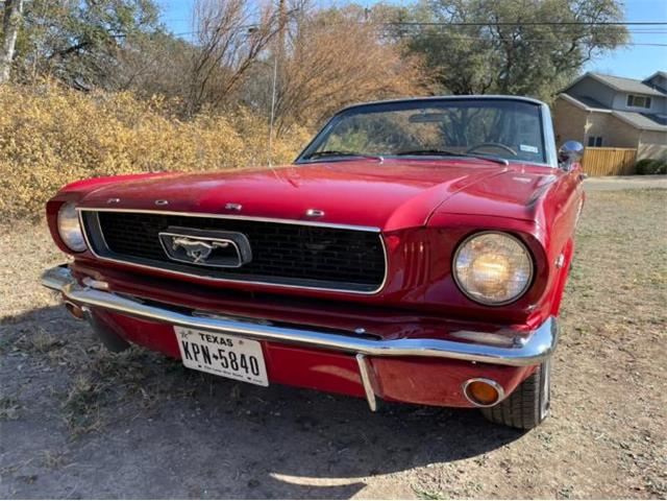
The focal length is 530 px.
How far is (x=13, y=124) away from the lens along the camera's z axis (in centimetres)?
641

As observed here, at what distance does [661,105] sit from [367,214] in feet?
141

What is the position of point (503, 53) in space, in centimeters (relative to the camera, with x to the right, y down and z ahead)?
(994, -1146, 3116)

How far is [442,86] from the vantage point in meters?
27.7

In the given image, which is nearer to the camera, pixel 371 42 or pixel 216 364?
pixel 216 364

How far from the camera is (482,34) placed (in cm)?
3067

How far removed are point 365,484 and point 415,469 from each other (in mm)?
218

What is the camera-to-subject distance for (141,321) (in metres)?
2.18

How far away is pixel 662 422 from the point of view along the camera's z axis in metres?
2.39

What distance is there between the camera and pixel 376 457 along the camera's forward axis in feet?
7.03

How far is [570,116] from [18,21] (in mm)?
31030

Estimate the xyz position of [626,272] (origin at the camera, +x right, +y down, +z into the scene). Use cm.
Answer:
(278, 21, 505)

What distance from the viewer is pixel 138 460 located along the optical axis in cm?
209

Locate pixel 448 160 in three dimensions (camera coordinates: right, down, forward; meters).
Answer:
(0.61, -0.48, 2.82)

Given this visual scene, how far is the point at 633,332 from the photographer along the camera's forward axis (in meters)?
3.50

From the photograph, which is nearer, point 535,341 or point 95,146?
point 535,341

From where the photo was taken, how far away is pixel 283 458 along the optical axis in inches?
83.7

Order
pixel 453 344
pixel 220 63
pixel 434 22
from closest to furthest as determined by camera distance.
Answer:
pixel 453 344 → pixel 220 63 → pixel 434 22

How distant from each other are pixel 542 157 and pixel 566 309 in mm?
1583

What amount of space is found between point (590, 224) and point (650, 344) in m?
5.53

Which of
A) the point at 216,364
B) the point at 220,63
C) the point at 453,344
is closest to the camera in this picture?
the point at 453,344

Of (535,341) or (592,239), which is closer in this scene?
(535,341)

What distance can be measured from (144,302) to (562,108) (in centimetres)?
3552
